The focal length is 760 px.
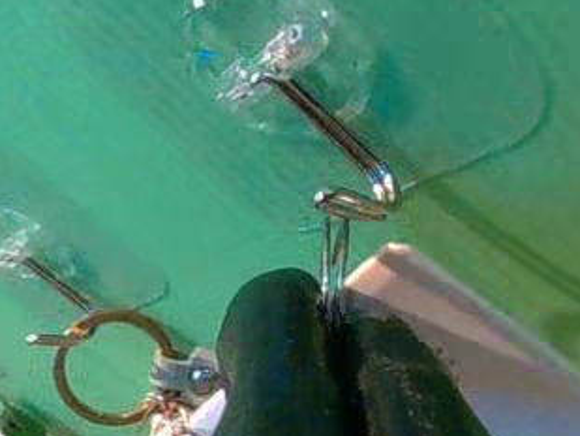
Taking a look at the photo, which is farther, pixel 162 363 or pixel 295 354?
pixel 162 363

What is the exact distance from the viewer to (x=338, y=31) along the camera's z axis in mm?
99

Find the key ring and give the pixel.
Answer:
[335,254]

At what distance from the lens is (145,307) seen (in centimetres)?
17.0

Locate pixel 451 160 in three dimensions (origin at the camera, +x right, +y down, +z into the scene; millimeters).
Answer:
(22, -8, 108)

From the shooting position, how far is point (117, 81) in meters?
0.119

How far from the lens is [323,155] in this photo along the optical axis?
0.114 m

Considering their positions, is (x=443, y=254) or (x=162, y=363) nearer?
(x=443, y=254)

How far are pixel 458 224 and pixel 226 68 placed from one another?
0.041 m

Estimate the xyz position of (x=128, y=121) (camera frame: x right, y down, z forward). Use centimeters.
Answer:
(-2.6, -1.5, 12.5)

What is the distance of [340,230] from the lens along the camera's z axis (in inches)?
4.77

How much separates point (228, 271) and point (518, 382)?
0.185 feet

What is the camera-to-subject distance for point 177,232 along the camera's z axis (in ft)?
0.473

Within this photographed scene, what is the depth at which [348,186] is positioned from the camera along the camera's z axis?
4.62 inches

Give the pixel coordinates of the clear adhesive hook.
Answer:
[308, 94]

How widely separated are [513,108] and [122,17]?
0.178 ft

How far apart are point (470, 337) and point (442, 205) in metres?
0.022

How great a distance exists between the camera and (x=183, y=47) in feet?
0.357

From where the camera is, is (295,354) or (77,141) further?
(77,141)
